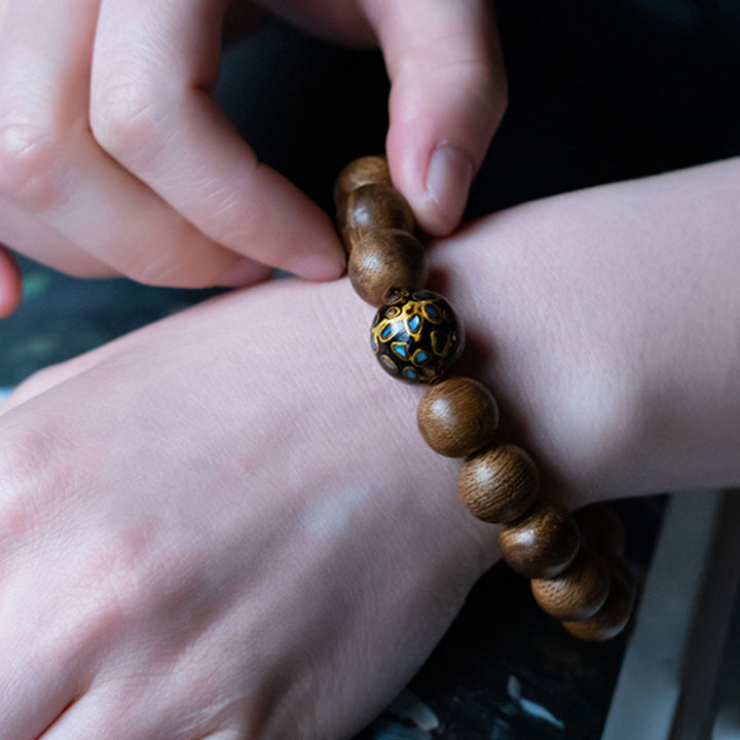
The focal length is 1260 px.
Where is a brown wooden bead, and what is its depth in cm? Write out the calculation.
Location: (498, 483)
Edge pixels: (459, 496), (535, 470)
Size in the image = √((535 - 459)² + (496 - 470)²) = 80 px
Real size ≈ 1.4 cm
Distance from the camera = focal length · real size / size in the image = 1260 · 1.4 / 80 = 22.1 cm
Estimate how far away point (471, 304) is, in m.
0.232
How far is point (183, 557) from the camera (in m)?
0.218
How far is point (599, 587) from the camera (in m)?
0.230
